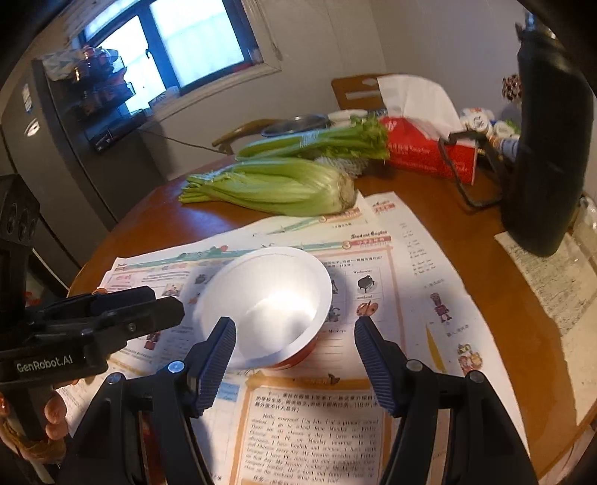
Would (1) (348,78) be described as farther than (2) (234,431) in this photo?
Yes

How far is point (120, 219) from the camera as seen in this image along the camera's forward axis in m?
0.848

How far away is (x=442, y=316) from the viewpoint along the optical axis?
0.164 meters

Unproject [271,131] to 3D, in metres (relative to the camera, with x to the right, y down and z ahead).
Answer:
(-0.063, -0.321, 0.502)

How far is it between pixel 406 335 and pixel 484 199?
0.248 metres

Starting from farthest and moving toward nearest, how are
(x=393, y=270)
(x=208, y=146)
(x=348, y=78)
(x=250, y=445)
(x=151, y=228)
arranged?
1. (x=208, y=146)
2. (x=348, y=78)
3. (x=151, y=228)
4. (x=393, y=270)
5. (x=250, y=445)

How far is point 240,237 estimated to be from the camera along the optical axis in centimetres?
30.9

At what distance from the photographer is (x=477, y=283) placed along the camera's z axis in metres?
0.172

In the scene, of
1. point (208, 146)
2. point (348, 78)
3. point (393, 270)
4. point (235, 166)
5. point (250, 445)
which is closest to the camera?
point (250, 445)

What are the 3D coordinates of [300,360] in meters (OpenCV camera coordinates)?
(0.003, 0.079, 0.170)

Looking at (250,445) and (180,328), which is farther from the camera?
(180,328)

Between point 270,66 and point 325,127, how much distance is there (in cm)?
90.9

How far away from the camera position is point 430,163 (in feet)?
0.934

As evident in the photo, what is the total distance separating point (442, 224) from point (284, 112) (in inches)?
47.56

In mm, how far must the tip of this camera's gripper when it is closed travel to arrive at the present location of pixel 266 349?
68

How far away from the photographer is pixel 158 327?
0.372ft

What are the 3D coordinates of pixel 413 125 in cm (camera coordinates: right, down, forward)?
(18.2, -21.1, 27.5)

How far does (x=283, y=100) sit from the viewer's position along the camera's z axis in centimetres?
105.3

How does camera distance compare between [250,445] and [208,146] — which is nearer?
[250,445]

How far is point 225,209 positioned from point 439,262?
1.124ft

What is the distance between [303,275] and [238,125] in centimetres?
128.9

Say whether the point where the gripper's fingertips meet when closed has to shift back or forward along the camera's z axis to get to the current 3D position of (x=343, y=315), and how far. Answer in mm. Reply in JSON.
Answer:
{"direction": "forward", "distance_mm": 62}

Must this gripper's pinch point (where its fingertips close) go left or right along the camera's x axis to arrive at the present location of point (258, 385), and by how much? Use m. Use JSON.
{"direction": "left", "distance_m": 0.032}

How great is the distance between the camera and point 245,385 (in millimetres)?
167

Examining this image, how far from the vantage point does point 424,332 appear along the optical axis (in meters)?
0.159

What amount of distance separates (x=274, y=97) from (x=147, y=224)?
3.381ft

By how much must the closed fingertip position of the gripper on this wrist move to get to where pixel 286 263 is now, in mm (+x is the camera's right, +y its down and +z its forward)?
(-9, -34, 62)
